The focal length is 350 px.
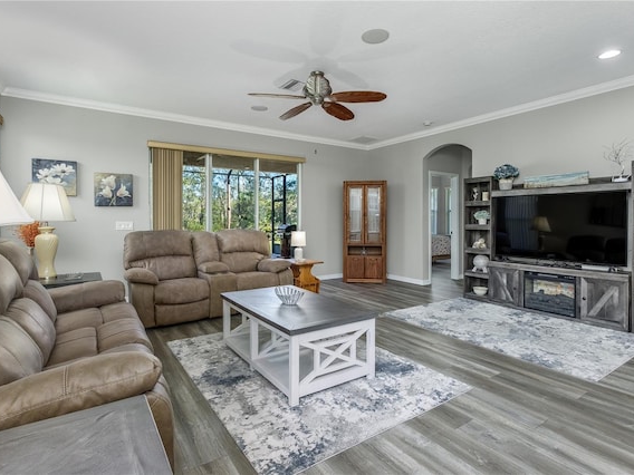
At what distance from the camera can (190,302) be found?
4152mm

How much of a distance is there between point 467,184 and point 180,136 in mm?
4529

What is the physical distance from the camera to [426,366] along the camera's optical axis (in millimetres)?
2888

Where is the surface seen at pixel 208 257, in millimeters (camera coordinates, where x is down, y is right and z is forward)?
(265, -1477, 4828)

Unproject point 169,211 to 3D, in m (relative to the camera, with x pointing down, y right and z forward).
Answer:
(-0.40, -2.22, 5.36)

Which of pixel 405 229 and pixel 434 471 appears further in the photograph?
pixel 405 229

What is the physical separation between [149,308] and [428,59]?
3.93m

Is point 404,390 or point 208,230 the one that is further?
point 208,230

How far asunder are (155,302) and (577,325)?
478 centimetres

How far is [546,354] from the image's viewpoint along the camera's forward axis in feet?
10.2

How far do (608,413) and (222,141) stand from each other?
224 inches

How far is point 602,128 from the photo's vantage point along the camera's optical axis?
13.7 ft

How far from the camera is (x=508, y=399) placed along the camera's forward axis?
92.6 inches

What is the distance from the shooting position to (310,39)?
3.09 meters

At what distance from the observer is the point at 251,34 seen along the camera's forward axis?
3.03 meters

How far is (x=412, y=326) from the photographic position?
3959 millimetres

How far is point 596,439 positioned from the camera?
1919 millimetres

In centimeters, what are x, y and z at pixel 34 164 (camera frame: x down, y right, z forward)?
(-92, -356, 452)

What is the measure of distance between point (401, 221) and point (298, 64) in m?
4.09

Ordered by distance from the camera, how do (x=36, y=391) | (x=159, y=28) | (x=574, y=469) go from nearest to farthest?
(x=36, y=391) < (x=574, y=469) < (x=159, y=28)

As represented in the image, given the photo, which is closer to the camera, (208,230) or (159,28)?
(159,28)

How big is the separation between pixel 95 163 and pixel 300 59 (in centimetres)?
329

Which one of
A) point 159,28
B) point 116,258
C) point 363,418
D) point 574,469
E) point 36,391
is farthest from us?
point 116,258
